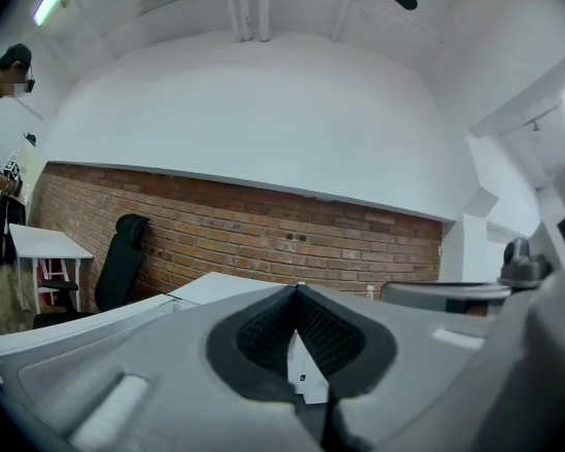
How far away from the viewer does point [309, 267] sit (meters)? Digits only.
0.811
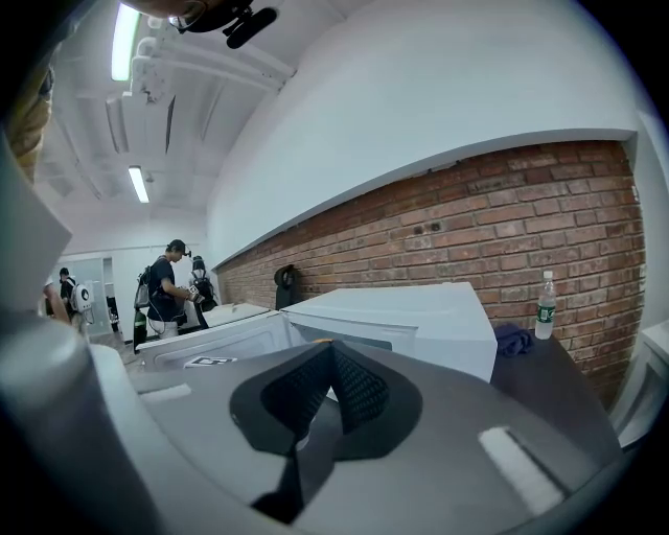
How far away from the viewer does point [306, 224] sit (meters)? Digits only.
1.053
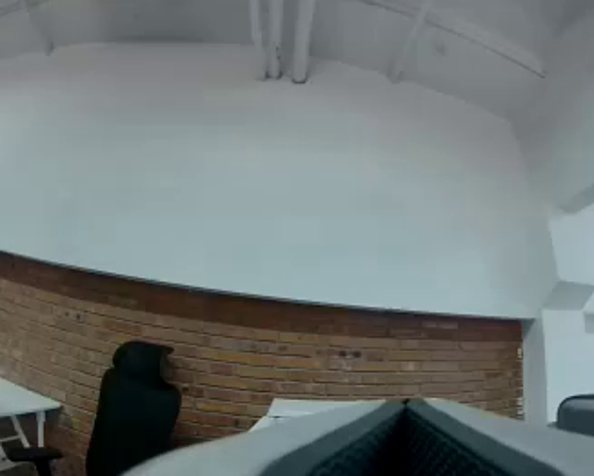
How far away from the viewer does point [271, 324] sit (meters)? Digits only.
1.335
